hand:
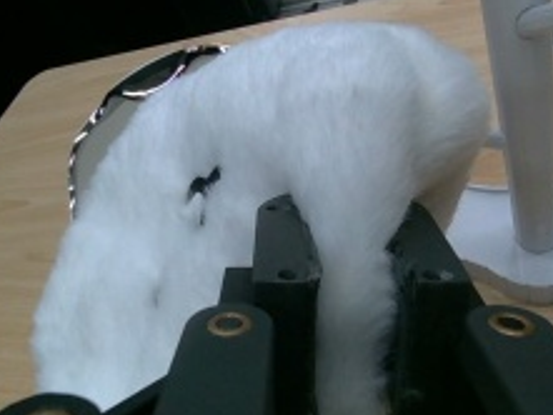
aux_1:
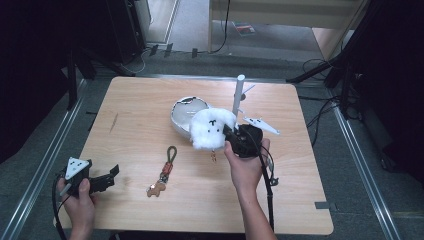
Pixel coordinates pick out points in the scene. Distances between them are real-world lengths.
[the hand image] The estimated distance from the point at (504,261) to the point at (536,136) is 0.08m.
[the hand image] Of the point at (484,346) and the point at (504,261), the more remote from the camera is the point at (504,261).
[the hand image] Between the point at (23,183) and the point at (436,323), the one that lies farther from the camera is the point at (23,183).
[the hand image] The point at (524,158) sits 0.20m from the camera.
